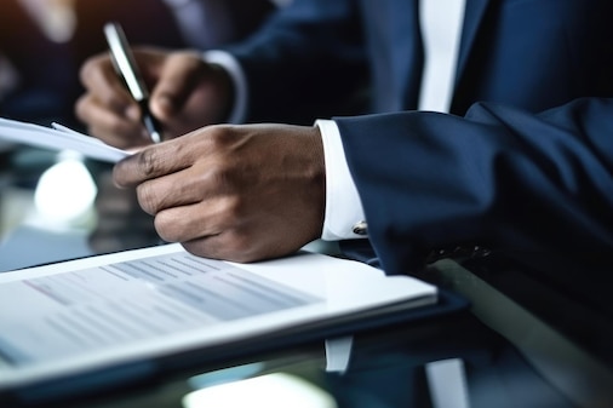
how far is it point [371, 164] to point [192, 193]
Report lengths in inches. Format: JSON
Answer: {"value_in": 3.9}
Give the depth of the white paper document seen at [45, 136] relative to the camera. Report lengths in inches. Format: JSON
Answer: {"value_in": 27.2}
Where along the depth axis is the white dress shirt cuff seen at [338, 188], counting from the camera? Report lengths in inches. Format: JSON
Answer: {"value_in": 25.8}
